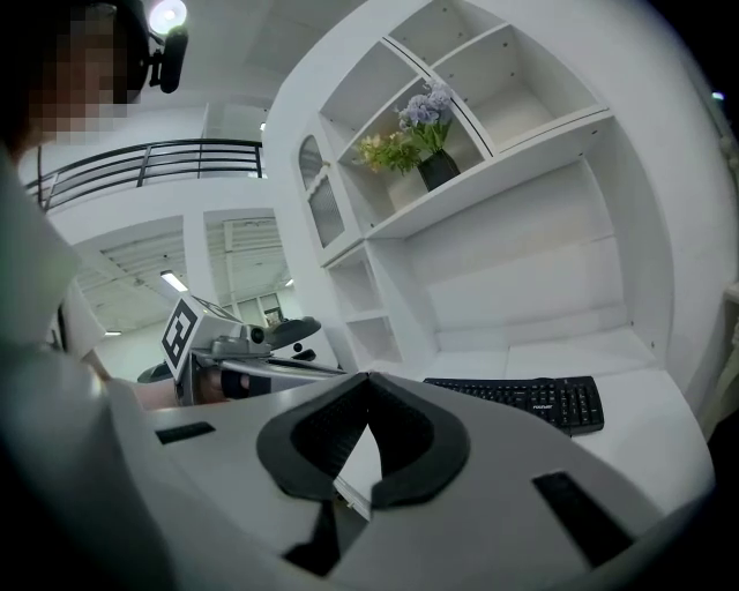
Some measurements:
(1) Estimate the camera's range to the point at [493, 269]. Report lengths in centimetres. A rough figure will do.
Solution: 50 cm
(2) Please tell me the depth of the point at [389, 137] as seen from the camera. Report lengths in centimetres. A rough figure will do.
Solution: 38 cm
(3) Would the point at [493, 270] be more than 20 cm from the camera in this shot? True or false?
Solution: True
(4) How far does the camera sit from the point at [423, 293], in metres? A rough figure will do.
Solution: 0.69 m
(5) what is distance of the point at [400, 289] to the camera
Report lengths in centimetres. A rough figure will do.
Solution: 60 cm
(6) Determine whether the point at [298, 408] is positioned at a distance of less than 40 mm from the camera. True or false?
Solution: False
